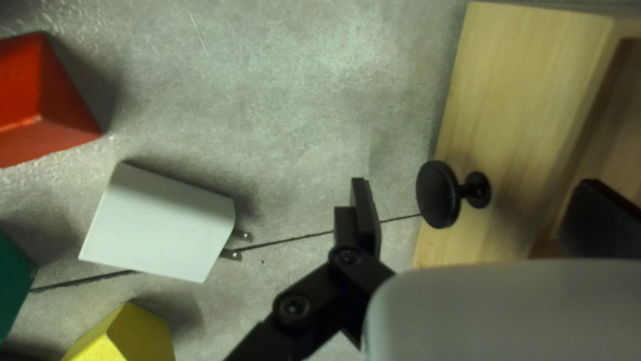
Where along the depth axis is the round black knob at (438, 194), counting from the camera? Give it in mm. 164
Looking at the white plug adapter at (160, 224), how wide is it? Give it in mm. 52
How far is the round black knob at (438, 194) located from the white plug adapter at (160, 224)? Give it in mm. 122
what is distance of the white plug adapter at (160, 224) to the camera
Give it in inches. 6
